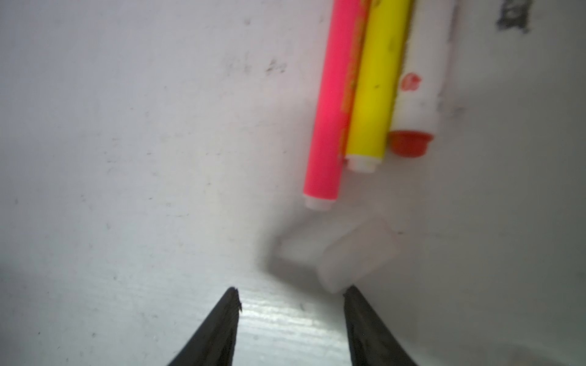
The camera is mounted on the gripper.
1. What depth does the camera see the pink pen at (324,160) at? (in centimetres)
9
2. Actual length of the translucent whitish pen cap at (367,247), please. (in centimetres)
4
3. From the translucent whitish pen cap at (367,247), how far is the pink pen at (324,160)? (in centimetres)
4
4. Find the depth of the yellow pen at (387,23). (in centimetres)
8
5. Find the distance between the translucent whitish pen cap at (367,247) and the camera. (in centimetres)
10
